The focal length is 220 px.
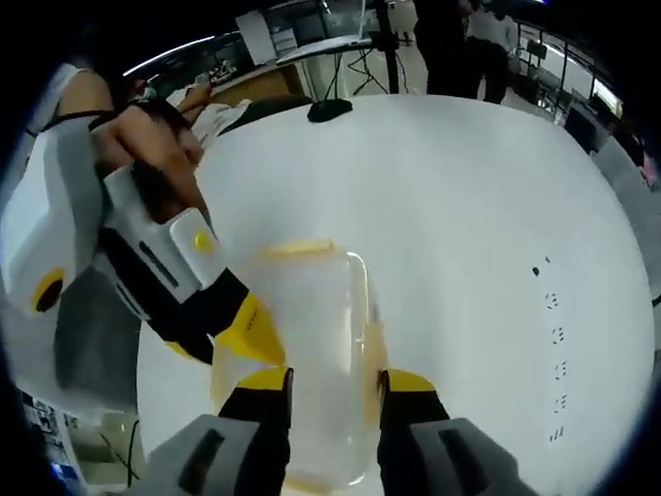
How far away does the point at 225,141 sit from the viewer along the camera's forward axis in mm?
458

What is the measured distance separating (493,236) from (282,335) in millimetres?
265

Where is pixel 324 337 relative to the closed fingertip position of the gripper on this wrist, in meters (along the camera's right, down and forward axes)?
(-0.018, 0.015, 0.073)

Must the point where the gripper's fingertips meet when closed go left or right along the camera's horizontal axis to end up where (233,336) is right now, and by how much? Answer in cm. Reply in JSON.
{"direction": "left", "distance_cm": 6.0}

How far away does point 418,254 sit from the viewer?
0.219 meters

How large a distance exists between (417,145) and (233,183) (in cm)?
32.6

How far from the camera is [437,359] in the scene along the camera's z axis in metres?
0.169

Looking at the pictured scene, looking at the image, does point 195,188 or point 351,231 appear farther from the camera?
point 351,231

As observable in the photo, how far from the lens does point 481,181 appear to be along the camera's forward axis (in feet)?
0.805

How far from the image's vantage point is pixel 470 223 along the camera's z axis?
22.1 cm

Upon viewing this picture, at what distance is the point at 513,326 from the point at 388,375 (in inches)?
6.91

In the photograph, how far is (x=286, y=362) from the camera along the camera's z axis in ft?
0.640

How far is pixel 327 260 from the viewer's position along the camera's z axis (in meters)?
0.236

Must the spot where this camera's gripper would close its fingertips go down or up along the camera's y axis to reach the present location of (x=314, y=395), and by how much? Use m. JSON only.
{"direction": "down", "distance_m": 0.067}

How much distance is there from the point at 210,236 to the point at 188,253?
0.043 feet

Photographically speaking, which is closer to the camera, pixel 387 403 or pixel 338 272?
pixel 387 403

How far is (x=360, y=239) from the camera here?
240mm

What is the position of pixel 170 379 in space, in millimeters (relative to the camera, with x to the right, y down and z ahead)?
(-222, 160, 206)

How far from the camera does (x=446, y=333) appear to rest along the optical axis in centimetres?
17.7

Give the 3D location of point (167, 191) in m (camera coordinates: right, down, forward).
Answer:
(-0.072, -0.032, 0.071)

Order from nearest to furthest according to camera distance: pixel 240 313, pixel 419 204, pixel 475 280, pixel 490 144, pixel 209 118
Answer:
pixel 240 313
pixel 475 280
pixel 419 204
pixel 490 144
pixel 209 118

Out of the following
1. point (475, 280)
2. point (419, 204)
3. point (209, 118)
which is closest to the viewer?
point (475, 280)

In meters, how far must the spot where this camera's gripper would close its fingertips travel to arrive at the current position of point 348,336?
0.070

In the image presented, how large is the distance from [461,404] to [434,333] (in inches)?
3.08

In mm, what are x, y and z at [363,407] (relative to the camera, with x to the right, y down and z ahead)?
(28, 129, 163)

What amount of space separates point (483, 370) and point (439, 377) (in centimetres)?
4.8

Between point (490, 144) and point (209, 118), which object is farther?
point (209, 118)
